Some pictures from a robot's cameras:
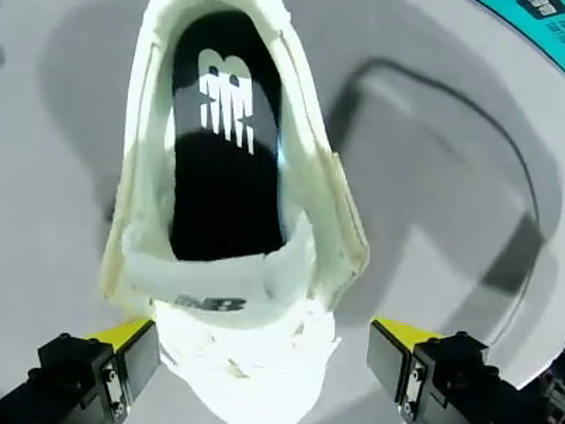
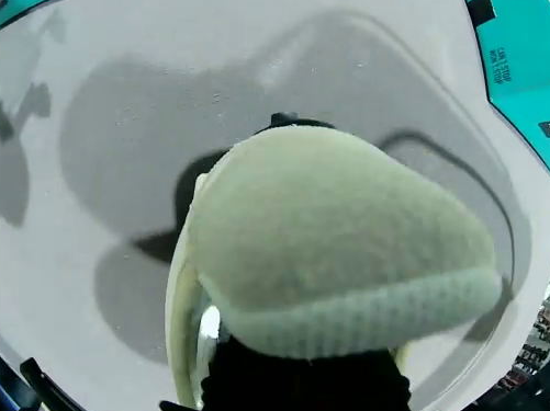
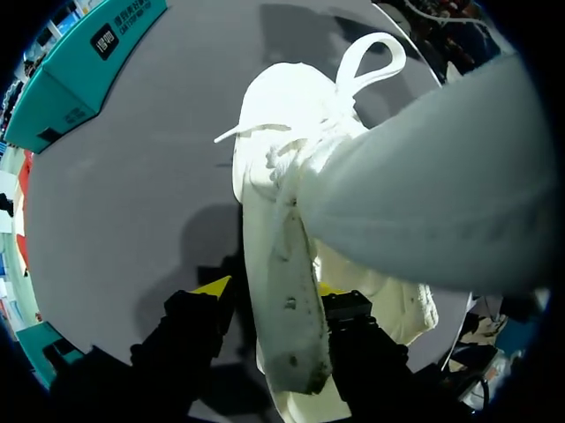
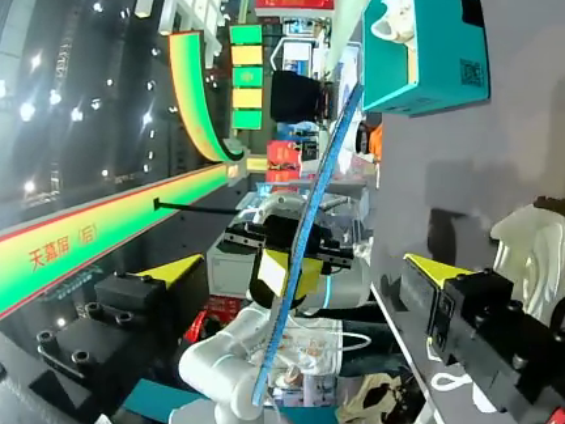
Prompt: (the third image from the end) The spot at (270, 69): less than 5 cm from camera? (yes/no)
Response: No

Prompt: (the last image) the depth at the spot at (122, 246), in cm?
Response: The estimated depth of the spot at (122, 246) from the camera is 640.7 cm.

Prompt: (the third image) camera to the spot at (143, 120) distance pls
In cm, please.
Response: The z-distance from the camera to the spot at (143, 120) is 15.6 cm.

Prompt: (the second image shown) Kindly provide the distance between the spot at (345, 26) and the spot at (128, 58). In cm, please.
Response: Going straight from the spot at (345, 26) to the spot at (128, 58) covers 16.0 cm.

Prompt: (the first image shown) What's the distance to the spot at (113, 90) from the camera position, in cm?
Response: The camera is separated from the spot at (113, 90) by 17.0 cm.

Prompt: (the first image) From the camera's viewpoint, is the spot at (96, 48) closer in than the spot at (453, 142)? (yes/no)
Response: Yes

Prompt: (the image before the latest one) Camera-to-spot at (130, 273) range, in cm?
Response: The distance from the camera to the spot at (130, 273) is 14.1 cm.

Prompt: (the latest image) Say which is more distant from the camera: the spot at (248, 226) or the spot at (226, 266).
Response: Of the spot at (248, 226) and the spot at (226, 266), the one with the larger depth is the spot at (226, 266).

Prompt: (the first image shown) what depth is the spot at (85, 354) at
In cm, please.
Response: The z-distance from the camera to the spot at (85, 354) is 6.3 cm.

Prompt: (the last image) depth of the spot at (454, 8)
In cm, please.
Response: The picture puts the spot at (454, 8) at a depth of 28.7 cm.

